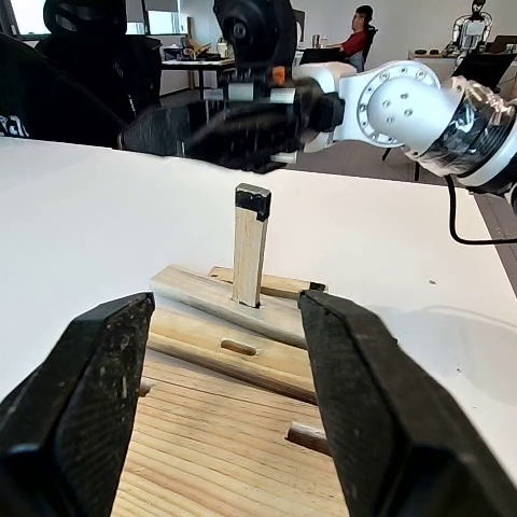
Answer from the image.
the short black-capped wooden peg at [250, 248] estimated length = 10.9 cm
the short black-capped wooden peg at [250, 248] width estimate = 2.5 cm
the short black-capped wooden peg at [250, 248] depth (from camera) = 27.8 cm
